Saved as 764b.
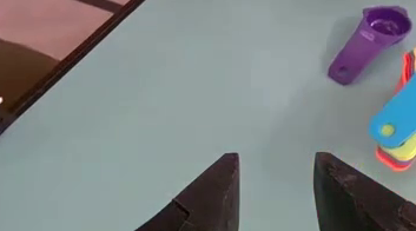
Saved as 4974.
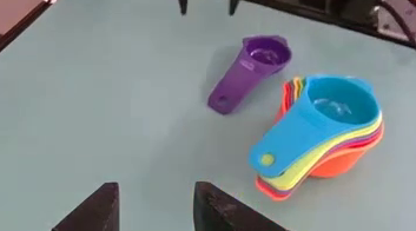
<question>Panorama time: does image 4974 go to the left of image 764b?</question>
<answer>No</answer>
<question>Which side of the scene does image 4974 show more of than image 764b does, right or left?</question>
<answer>Right</answer>
